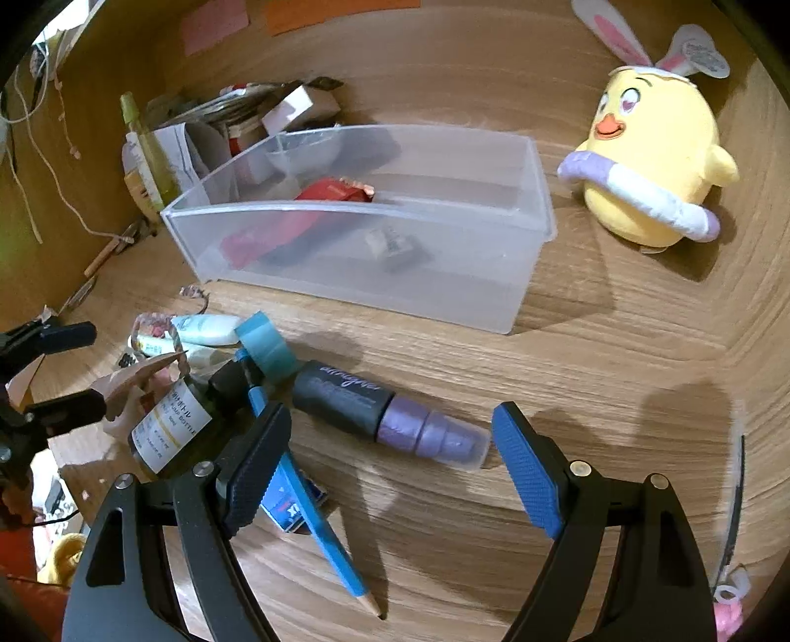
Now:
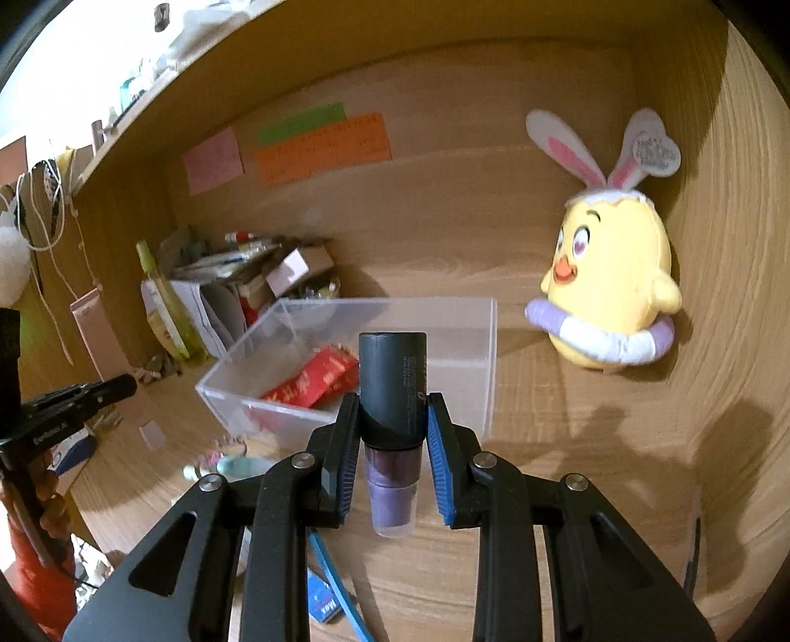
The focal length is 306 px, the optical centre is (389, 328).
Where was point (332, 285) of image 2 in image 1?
[337, 125]
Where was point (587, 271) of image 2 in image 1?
[637, 128]
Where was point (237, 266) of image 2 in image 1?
[229, 102]
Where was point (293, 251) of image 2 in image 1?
[295, 89]
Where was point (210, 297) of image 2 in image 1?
[197, 139]
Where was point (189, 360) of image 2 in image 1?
hidden
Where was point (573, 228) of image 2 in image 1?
[621, 89]
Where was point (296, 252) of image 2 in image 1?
[300, 89]
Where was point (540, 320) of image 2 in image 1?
[583, 166]
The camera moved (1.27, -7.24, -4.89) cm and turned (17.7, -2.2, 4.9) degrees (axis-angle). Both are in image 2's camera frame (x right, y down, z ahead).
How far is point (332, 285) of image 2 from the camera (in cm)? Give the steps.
Same point in image 1: (337, 125)
Lens distortion: too large to triangulate
Estimated depth ≈ 40.9 cm
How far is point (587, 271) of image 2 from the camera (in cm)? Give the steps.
Same point in image 1: (637, 128)
Lens distortion: too large to triangulate
Estimated depth ≈ 21.7 cm
